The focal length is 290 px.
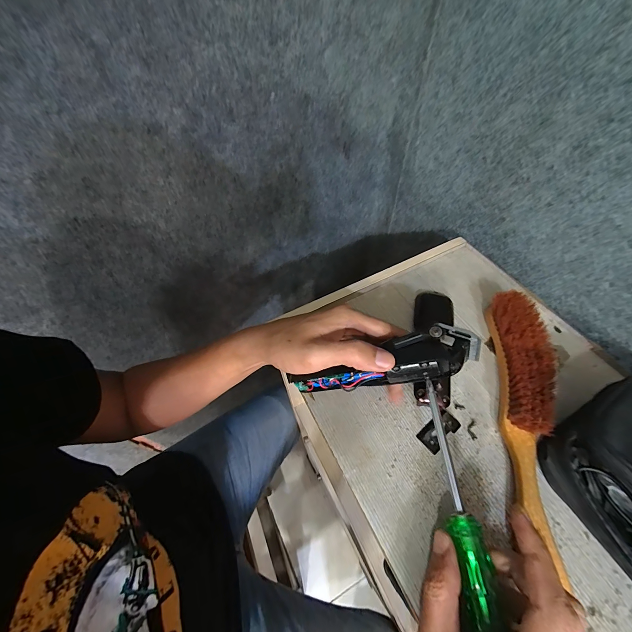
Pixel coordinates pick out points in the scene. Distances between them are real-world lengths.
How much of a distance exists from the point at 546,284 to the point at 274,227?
0.423 meters

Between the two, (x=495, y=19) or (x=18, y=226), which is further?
(x=18, y=226)

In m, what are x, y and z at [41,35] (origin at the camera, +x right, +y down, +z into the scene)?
(-0.246, -0.251, 0.261)

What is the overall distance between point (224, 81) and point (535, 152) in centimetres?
36.4

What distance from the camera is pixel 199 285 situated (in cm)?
54.8

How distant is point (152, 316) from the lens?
55.0cm

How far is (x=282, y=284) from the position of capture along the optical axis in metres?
0.647

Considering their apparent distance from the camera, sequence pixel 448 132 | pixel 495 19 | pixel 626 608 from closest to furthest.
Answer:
pixel 626 608
pixel 495 19
pixel 448 132

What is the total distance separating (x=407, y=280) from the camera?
1.278ft

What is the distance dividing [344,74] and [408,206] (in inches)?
9.16

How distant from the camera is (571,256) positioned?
336mm

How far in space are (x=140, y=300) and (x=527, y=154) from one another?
594mm

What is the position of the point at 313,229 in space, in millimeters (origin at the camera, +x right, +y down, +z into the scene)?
(-5, -175, 588)

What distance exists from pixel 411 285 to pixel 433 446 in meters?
0.196

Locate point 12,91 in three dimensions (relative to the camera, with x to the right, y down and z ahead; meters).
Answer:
(-0.287, -0.212, 0.276)

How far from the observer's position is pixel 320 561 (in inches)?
36.78

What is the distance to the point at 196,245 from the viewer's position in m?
0.483

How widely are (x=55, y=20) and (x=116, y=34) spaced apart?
4.6cm

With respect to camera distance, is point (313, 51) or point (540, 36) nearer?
point (540, 36)

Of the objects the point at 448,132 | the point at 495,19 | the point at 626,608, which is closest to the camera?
the point at 626,608

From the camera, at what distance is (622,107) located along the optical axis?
9.93 inches

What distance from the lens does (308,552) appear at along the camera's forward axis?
0.947m
